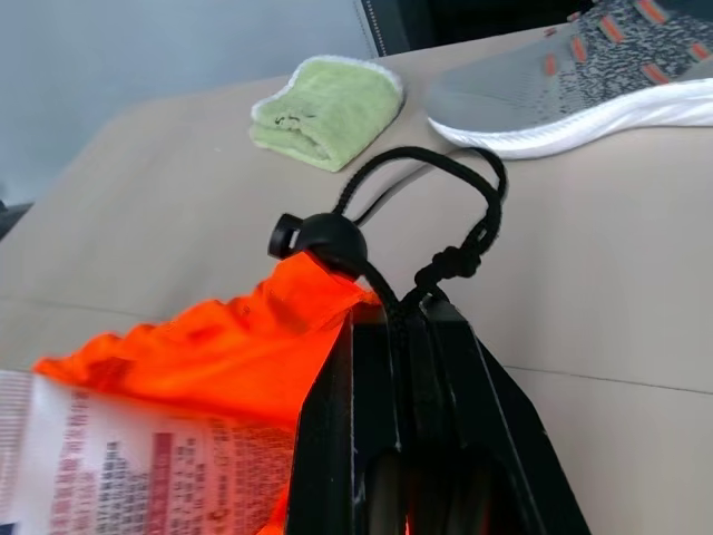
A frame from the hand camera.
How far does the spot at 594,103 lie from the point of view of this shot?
From the lens, the spot at 594,103 is about 31.7 cm away.
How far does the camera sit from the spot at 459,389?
In camera coordinates, the spot at 459,389 has a depth of 6.5 cm.
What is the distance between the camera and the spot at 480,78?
The z-distance from the camera to the spot at 480,78 is 36.7 cm.
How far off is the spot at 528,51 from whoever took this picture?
The distance between the lens and the spot at 528,51 is 34.8 cm.
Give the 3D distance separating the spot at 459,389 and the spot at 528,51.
The distance separating the spot at 459,389 and the spot at 528,51 is roughly 36.4 cm.
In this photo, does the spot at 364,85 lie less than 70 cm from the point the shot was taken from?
Yes
